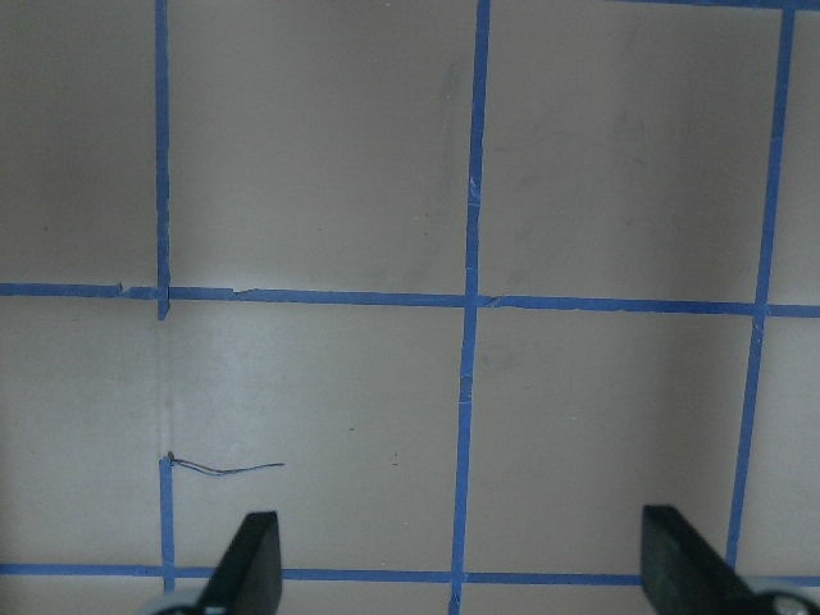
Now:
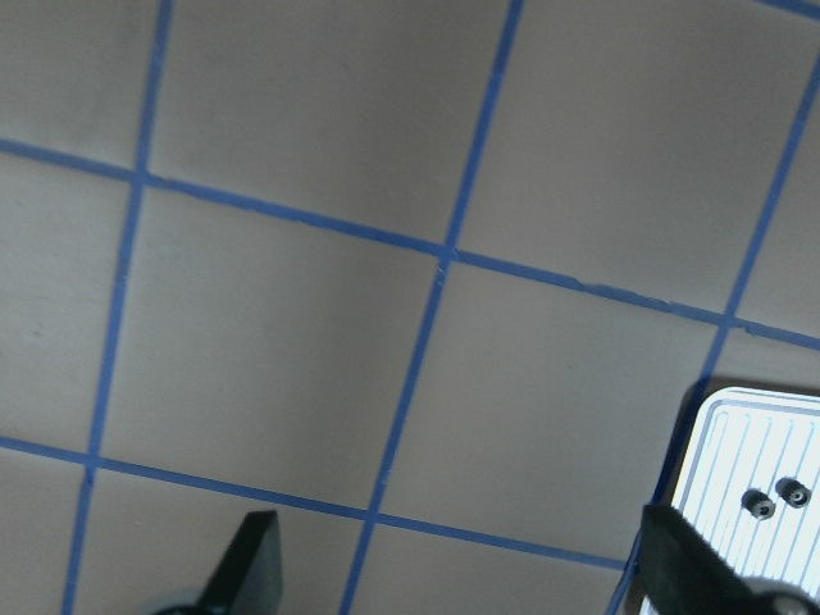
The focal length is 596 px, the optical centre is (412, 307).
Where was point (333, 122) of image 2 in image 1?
[638, 215]
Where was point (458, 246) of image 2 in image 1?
[769, 302]
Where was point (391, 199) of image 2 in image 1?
[700, 271]
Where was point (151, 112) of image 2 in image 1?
[476, 242]
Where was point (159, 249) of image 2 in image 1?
[496, 362]
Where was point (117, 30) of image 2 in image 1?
[438, 179]
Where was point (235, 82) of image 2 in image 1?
[546, 200]
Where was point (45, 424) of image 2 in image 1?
[407, 550]
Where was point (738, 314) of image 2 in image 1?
out of view
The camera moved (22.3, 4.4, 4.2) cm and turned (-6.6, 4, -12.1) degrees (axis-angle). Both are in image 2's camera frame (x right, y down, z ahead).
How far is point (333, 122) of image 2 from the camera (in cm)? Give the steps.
Match in image 1: (638, 215)
Lens distortion: small
With the camera's turn undone = (638, 215) rotated by (6.6, -4, 12.1) degrees = (617, 192)
Disparity in x = 617 - 333 = 284 px
Pixels from centre = 617 - 412 = 205 px
Depth = (focal length * move right - pixels from centre * move ahead) / disparity = (596 * 22.3 - 205 * 4.2) / 284 = (13290.8 - 861) / 284 = 12429.8 / 284 = 43.8 cm
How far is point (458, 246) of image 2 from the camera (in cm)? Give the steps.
Match in image 1: (769, 302)
Lens distortion: small
With the camera's turn undone = (769, 302) rotated by (6.6, -4, 12.1) degrees = (716, 303)
Disparity in x = 716 - 458 = 258 px
Pixels from centre = 716 - 412 = 304 px
Depth = (focal length * move right - pixels from centre * move ahead) / disparity = (596 * 22.3 - 304 * 4.2) / 258 = (13290.8 - 1276.8) / 258 = 12014 / 258 = 46.6 cm
